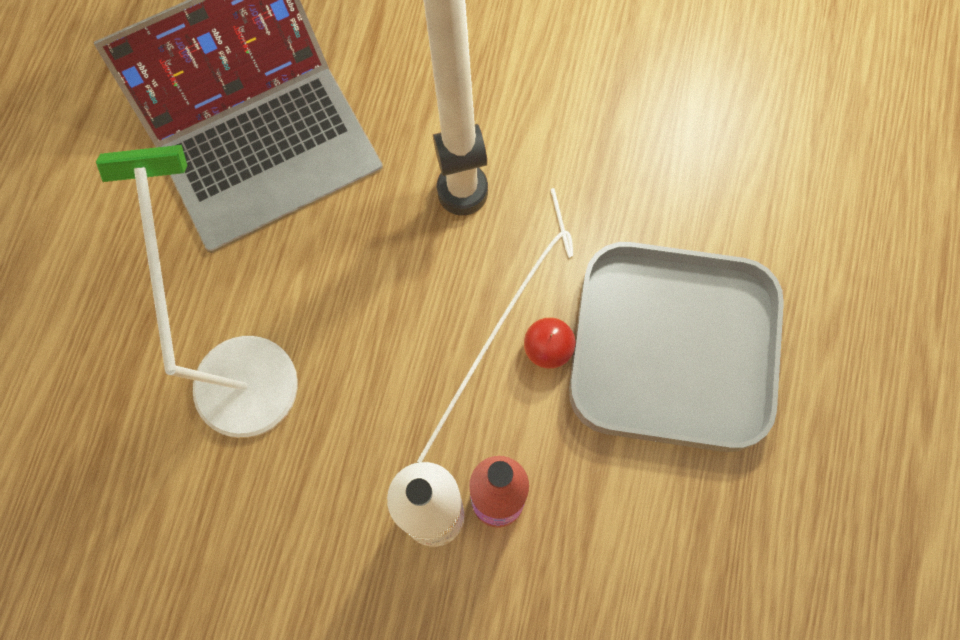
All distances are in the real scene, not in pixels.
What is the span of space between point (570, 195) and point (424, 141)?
255 mm

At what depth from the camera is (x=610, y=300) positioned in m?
1.44

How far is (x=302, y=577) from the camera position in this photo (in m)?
1.32

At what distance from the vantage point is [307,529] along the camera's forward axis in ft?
4.41

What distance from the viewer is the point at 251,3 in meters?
1.44

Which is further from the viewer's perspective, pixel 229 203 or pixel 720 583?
pixel 229 203

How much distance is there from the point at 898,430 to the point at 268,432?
0.94 meters

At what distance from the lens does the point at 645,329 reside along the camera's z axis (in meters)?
1.42

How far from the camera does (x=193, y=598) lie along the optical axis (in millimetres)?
1317

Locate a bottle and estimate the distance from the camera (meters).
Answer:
[426, 504], 1.063 meters

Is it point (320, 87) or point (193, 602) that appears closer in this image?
point (193, 602)

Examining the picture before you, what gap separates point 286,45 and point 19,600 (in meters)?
0.93

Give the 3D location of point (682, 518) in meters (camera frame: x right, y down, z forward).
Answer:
(0.293, 0.287, 1.344)

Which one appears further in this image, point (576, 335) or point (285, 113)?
point (285, 113)

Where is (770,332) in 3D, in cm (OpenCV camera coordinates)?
(44.3, 1.9, 141.6)

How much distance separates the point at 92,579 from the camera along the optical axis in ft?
4.35

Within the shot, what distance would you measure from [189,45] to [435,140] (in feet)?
1.44

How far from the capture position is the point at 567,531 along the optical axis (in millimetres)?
1340
